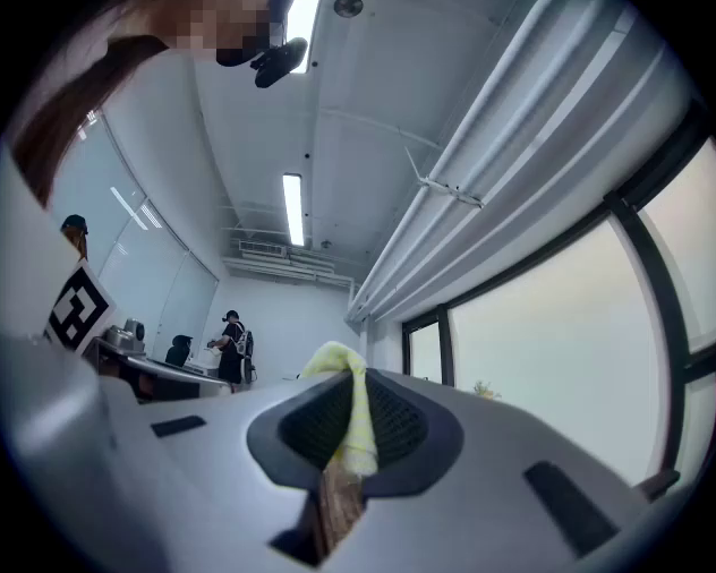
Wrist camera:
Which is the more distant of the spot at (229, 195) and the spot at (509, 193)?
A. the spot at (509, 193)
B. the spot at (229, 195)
B.
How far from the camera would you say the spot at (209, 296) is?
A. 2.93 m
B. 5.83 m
A.
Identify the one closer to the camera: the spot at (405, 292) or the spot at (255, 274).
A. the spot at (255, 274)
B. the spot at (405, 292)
B.
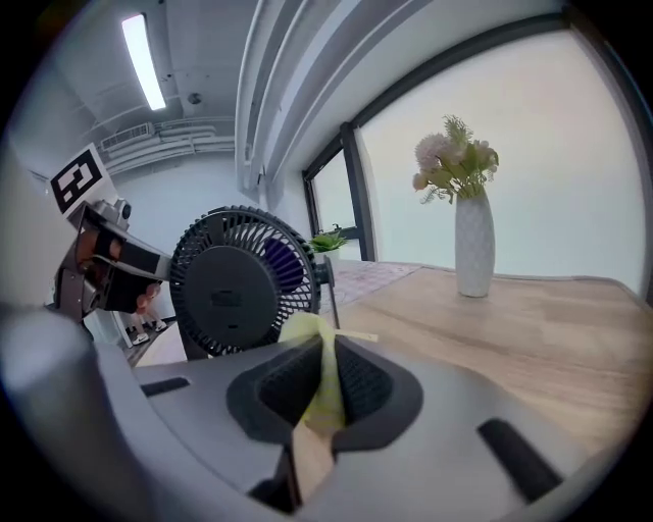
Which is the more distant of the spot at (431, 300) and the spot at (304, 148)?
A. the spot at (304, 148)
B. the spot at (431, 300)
A.
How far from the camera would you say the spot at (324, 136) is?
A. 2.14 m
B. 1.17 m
B.
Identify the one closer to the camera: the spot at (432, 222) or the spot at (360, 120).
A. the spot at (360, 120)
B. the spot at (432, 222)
B.
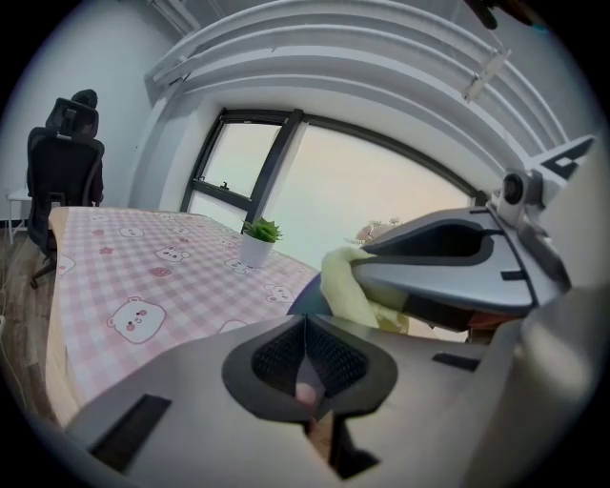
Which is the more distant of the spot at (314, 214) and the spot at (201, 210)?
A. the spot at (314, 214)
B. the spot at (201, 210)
B.
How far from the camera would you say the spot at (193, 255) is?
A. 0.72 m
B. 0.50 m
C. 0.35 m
C.
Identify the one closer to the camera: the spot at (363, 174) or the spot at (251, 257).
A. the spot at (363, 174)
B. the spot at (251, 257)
B.
